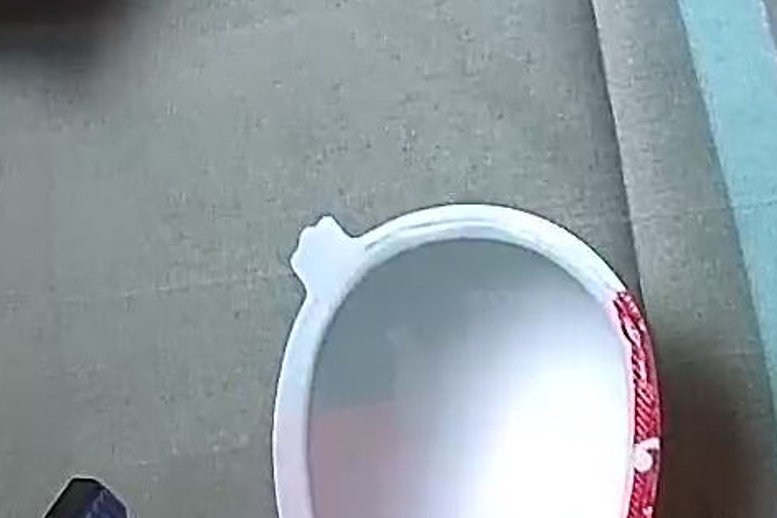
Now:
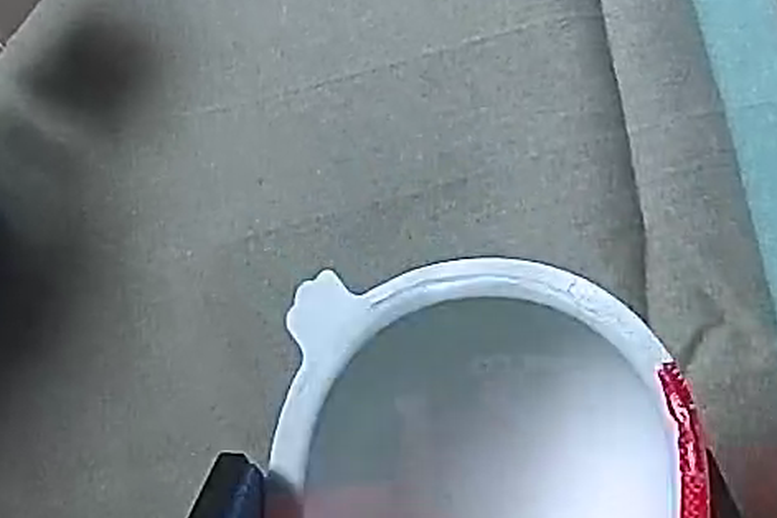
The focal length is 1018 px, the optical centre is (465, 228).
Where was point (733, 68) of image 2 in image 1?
[773, 296]
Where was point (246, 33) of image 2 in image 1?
[206, 194]
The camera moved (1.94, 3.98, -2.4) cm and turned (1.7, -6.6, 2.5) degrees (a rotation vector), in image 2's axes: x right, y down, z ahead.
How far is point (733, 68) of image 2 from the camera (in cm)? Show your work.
Same point in image 1: (773, 296)
Lens distortion: too large to triangulate
Depth by eye: about 16.9 cm
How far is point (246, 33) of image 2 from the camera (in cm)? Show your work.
Same point in image 1: (206, 194)
Lens distortion: small
Corrected for the turn = (206, 194) rotated by (-1.7, 6.6, -2.5) degrees = (327, 233)
Disparity in y = 233 - 33 = 200 px
Pixels from centre = 233 - 228 = 5 px
Depth = (focal length * move down - pixels from centre * move ahead) / disparity = (1018 * 3.98 - 5 * (-2.4)) / 200 = (4051.64 - (-12)) / 200 = 4063.64 / 200 = 20.3 cm
